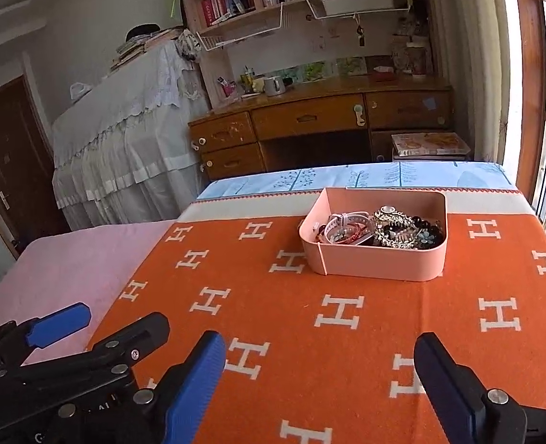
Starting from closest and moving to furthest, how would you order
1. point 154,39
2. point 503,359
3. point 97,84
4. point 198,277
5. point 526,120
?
point 503,359 → point 198,277 → point 526,120 → point 154,39 → point 97,84

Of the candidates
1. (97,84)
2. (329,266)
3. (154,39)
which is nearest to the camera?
(329,266)

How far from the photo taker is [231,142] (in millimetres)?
1371

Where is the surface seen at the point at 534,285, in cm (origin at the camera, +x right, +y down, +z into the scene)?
(29.2, 6.1, 22.8)

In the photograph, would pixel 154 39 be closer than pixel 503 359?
No

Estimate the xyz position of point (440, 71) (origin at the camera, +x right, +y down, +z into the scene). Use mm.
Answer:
(717, -723, 1059)

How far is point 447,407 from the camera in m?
0.07

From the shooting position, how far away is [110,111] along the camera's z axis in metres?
1.54

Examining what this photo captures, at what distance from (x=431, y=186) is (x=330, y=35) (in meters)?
1.37

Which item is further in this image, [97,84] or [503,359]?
[97,84]

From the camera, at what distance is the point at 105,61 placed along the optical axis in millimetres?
1560

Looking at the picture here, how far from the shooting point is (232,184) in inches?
27.02

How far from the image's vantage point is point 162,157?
4.674 ft

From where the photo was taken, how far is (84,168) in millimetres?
1695

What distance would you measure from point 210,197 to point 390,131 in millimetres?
801

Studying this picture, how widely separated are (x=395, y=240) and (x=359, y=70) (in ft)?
4.79

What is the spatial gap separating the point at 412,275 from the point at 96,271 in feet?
3.01

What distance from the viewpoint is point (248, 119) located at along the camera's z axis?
1.27 m

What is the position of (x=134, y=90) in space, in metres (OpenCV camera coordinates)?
(-0.810, -0.765, 1.440)

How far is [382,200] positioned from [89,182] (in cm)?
193.4

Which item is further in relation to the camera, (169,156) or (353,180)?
(169,156)

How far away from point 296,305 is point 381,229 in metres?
0.14

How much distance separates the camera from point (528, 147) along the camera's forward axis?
0.65m
